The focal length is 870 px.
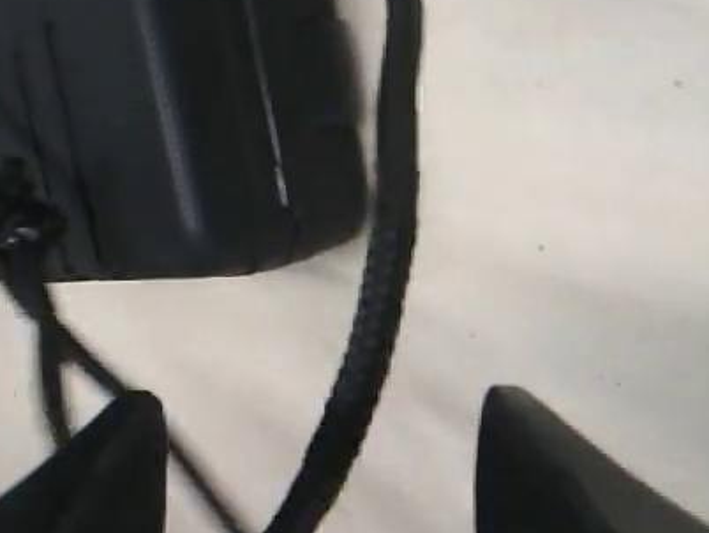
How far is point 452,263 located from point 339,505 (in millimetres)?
104

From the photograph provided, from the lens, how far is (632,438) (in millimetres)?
191

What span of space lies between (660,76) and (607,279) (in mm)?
43

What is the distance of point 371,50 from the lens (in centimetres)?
23.3

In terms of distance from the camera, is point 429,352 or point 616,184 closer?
point 616,184

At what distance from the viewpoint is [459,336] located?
227mm

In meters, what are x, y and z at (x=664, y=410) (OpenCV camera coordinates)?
(0.063, 0.029, 0.183)

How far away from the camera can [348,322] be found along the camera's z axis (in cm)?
26.5

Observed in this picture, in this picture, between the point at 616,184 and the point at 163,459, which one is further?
the point at 616,184

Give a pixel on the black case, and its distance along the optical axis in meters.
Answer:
(138, 57), 0.217 meters

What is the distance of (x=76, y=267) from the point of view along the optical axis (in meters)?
0.28

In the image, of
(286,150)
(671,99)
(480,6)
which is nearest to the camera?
(671,99)

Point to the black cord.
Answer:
(390, 214)

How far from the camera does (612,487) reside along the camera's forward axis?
0.298 ft

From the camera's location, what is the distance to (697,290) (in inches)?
6.78

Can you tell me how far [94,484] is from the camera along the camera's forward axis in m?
0.09

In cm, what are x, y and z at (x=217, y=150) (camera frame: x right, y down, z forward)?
(-3.5, -2.9, 21.7)

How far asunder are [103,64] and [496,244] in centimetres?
11.7

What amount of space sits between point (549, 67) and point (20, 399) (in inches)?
20.28
